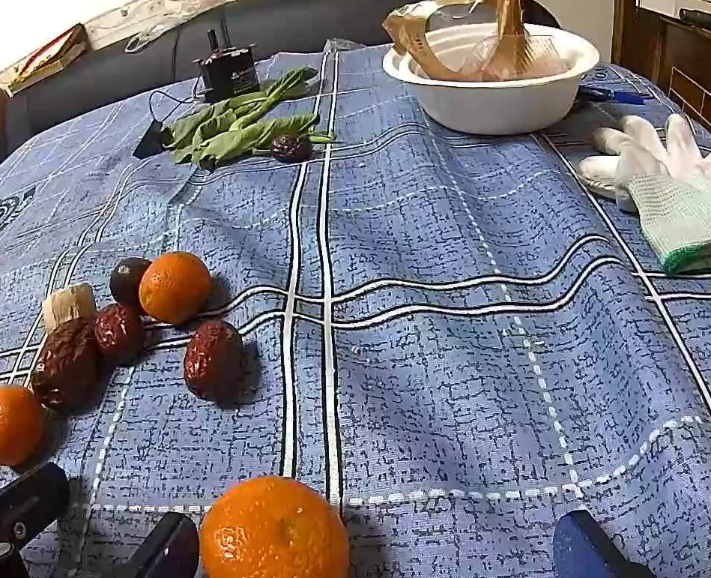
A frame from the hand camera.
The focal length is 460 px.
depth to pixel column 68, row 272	23.9 centimetres
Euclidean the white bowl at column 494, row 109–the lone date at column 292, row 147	12.9 centimetres
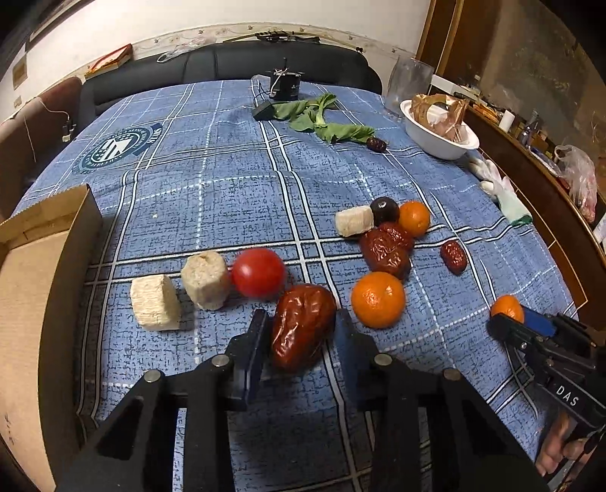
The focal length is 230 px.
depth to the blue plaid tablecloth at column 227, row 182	18.9 centimetres
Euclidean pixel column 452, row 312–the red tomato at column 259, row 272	14.5 centimetres
